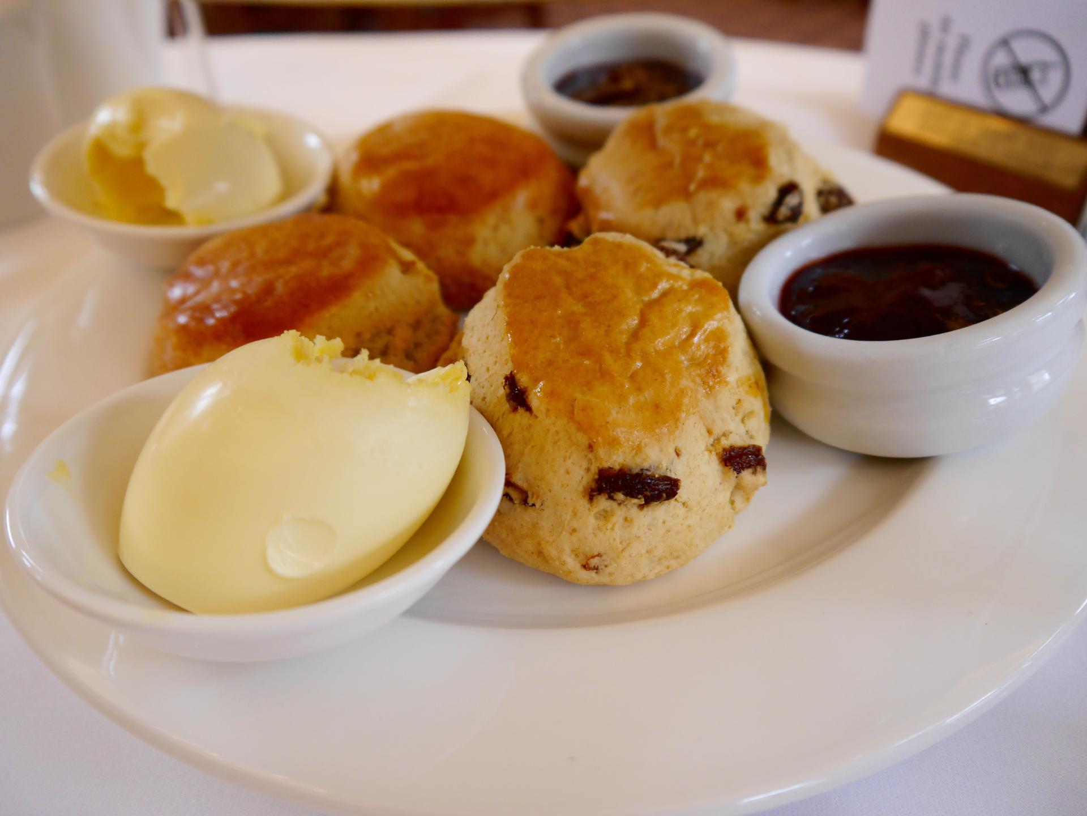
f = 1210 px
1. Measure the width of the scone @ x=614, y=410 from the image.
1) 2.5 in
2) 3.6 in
1
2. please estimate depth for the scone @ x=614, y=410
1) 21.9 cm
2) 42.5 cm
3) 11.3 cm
1
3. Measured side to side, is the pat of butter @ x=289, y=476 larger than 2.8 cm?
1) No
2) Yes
2
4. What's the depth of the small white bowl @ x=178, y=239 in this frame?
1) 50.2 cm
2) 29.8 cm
2
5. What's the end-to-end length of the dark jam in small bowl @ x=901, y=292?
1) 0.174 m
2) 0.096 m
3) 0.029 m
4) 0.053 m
4
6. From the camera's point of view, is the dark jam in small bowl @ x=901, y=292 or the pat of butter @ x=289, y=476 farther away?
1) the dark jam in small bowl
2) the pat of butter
1
